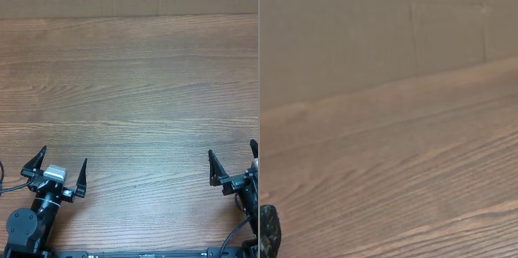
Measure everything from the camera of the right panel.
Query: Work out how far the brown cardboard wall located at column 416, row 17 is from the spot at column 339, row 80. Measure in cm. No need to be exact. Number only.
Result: 19
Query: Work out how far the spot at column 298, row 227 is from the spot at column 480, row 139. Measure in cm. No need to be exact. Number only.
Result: 24
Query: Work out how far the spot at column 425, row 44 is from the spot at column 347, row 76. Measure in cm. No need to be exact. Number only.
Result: 16
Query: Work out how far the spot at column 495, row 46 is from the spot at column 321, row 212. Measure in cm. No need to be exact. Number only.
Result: 48
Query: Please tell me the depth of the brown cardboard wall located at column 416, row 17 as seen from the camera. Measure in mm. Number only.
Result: 583
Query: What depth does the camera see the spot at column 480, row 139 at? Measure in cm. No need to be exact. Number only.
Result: 41
